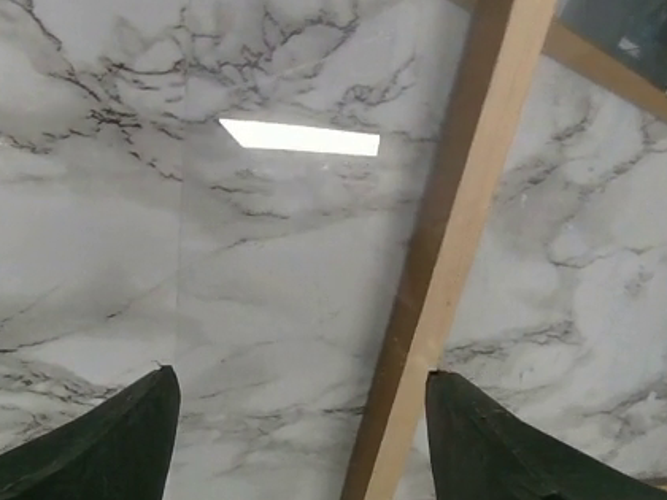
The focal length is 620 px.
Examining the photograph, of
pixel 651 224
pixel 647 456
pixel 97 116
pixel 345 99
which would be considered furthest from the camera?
pixel 647 456

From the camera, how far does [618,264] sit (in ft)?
0.94

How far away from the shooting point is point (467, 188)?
21.7 centimetres

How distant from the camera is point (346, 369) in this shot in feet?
0.87

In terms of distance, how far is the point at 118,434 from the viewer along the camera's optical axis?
10.2 cm

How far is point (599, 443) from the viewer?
344 mm

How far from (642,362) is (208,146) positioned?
0.25 m

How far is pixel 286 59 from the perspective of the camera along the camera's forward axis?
204 millimetres

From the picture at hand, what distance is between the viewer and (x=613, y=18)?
0.750ft

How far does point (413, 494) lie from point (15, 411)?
0.644 ft

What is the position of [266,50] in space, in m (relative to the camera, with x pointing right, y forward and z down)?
(-0.021, 0.201, -0.062)

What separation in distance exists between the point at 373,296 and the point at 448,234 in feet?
0.15

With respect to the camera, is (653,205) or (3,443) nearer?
(3,443)

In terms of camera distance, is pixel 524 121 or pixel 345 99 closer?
pixel 345 99

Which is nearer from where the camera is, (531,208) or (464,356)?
(531,208)

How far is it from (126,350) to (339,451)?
0.371 feet

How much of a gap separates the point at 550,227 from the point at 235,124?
14.0 cm

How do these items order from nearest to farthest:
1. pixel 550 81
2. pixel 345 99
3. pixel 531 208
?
pixel 345 99 < pixel 550 81 < pixel 531 208

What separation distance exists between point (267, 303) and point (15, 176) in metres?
0.10

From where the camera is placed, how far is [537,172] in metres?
0.25

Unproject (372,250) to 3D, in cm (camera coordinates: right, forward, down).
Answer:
(1.5, 24.4, 0.0)

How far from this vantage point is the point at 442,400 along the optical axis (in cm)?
12.8

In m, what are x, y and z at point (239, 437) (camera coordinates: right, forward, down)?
(-0.041, 0.265, 0.082)
